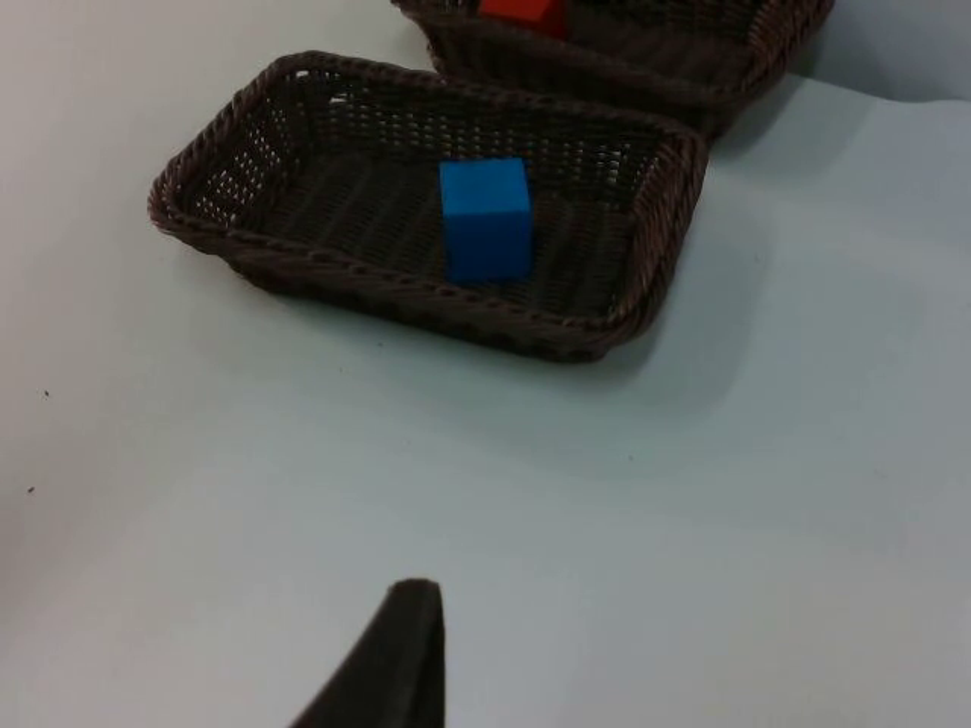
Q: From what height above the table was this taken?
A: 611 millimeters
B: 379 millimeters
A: B: 379 millimeters
